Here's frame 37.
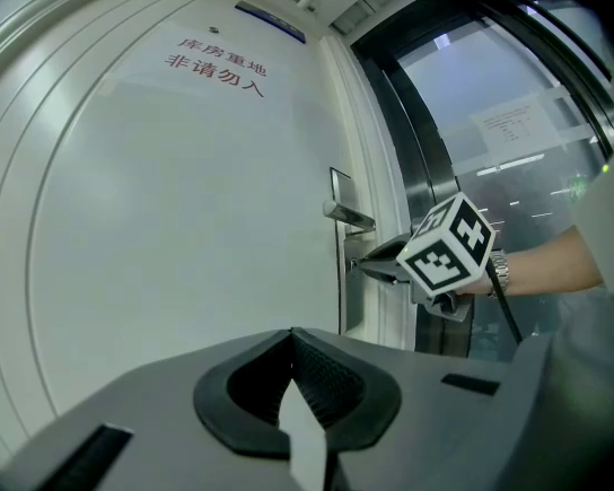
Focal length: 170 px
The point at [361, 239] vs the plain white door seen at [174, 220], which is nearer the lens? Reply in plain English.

Between the point at [361, 239] and the plain white door seen at [174, 220], the one more in the foreground is the plain white door seen at [174, 220].

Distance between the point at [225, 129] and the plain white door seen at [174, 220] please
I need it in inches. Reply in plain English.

The estimated distance from the plain white door seen at [174, 220] to the point at [225, 129] is 5.9 in.

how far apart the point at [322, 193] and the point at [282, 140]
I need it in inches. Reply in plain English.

The segment joining the point at [322, 193] and the point at [282, 140] has a length of 4.6 in.

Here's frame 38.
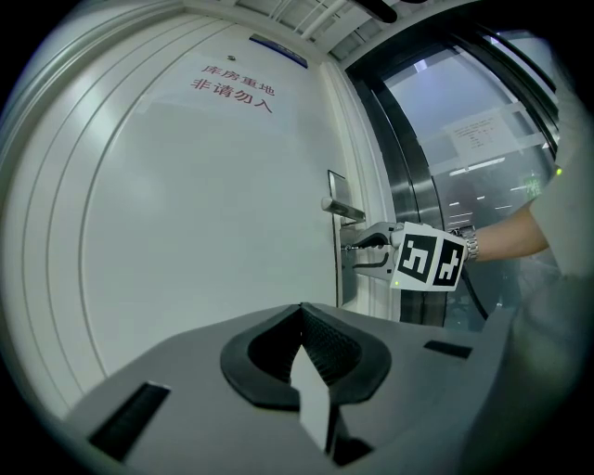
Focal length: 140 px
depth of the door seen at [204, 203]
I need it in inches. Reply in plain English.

The distance from the camera to the door seen at [204, 203] comes out to 6.6 in.

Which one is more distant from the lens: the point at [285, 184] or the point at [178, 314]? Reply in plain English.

Of the point at [285, 184] and the point at [178, 314], the more remote from the camera is the point at [285, 184].

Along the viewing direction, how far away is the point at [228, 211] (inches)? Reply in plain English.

The z-distance from the camera to the point at [228, 211] is 7.3 in.

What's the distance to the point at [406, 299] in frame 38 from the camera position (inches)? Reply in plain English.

The range from the camera to the point at [406, 299] in frame 38 is 17.8 in.

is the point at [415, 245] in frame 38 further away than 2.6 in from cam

yes

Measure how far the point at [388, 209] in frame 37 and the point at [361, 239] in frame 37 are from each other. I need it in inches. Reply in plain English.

Between the point at [388, 209] in frame 37 and the point at [361, 239] in frame 37, the distance is 4.5 in.

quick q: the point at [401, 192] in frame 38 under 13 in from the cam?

no

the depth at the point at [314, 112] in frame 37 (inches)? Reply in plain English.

Measured from the camera, the point at [314, 112] in frame 37 is 13.2 in away.

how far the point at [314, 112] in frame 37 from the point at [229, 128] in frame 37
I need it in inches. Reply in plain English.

distance from the point at [314, 112] in frame 37 to the point at [229, 128] in frame 37 is roughly 9.1 in

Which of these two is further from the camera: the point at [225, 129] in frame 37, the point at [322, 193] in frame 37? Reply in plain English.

Measured from the camera, the farther of the point at [225, 129] in frame 37 and the point at [322, 193] in frame 37 is the point at [322, 193] in frame 37.

